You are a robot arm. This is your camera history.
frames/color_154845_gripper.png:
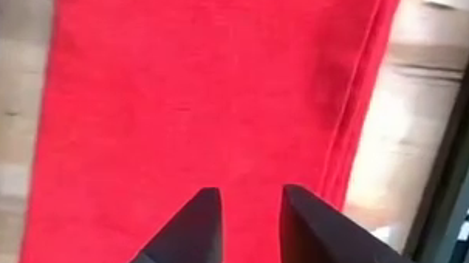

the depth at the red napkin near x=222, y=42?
roughly 18 cm
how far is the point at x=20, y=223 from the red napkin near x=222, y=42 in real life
roughly 10 cm
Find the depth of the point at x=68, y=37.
roughly 17 cm
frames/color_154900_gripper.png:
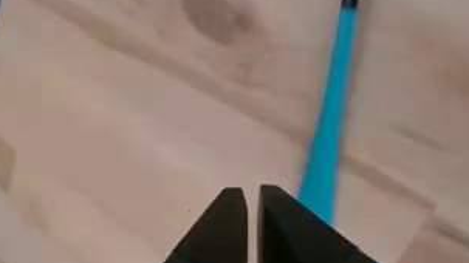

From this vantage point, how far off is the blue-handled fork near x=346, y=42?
roughly 17 cm
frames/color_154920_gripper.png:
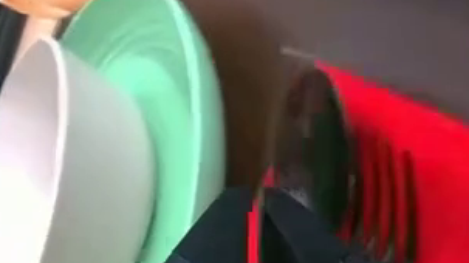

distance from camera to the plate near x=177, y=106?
roughly 28 cm
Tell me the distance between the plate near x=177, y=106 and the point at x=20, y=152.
roughly 13 cm
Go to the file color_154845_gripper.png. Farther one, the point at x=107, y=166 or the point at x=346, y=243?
the point at x=107, y=166
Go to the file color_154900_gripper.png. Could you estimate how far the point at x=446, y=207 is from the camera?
roughly 17 cm
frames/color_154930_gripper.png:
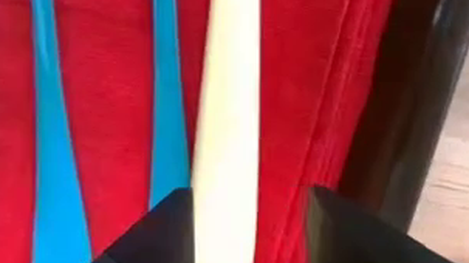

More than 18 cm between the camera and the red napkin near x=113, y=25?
no
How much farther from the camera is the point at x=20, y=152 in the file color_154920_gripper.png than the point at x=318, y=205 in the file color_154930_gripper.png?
24 cm
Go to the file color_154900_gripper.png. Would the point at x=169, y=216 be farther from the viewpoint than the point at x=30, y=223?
no
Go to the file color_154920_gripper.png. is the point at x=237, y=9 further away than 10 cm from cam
yes
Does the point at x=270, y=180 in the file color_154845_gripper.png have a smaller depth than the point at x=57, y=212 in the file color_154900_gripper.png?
yes
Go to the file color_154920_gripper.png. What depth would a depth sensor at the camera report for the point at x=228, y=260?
roughly 7 cm
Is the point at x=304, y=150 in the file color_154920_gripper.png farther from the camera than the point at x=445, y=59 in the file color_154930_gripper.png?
yes
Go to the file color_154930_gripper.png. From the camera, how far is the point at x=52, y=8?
roughly 13 cm
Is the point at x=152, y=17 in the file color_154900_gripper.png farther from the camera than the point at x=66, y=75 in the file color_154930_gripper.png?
yes
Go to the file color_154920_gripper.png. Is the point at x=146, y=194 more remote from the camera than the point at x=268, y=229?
yes
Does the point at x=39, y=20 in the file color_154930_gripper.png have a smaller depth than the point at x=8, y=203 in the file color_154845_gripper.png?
yes
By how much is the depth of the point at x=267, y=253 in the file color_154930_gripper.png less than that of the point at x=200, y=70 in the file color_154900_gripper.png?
5 cm
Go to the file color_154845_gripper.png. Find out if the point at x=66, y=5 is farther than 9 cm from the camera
yes
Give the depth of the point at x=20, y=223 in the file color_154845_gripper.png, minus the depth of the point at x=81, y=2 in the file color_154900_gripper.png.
-3 cm
